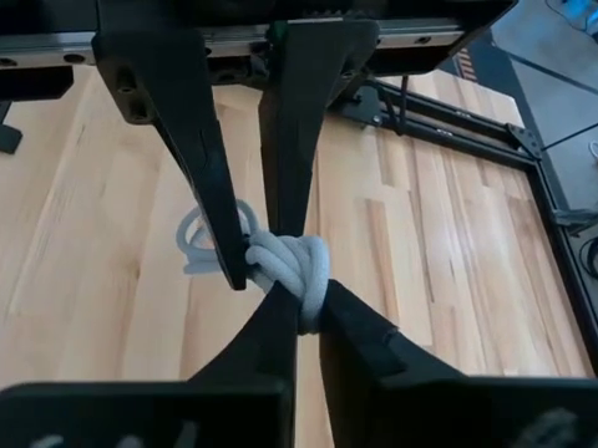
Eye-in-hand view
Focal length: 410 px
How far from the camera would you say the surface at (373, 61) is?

17.9 centimeters

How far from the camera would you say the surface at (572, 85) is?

324.9 centimeters

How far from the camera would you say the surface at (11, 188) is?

35.3 centimeters

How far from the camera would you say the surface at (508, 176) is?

67.7 centimeters

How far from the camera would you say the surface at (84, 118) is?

41.5 centimeters

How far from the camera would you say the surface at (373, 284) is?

46.7 centimeters

